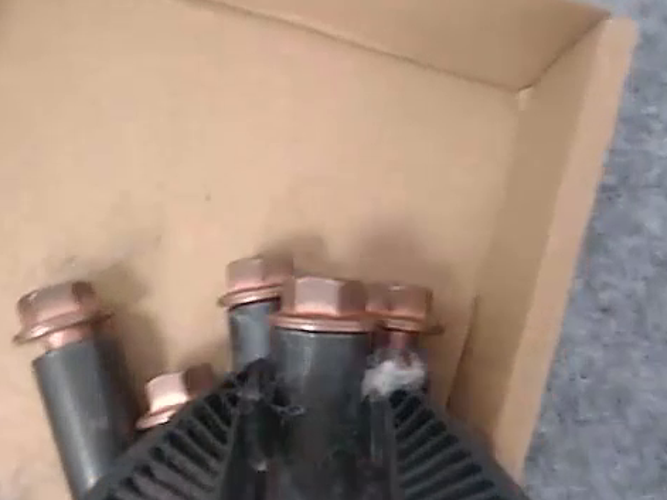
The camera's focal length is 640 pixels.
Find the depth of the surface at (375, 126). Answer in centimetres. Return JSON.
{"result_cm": 15.6}
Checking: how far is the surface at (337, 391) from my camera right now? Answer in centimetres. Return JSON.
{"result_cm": 11.3}
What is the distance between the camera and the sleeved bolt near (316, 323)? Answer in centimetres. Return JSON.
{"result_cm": 11.2}
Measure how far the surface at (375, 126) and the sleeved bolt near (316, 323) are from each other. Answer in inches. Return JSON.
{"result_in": 2.5}
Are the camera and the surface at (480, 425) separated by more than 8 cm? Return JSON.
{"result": true}
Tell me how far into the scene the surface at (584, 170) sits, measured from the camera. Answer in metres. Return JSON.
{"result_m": 0.112}
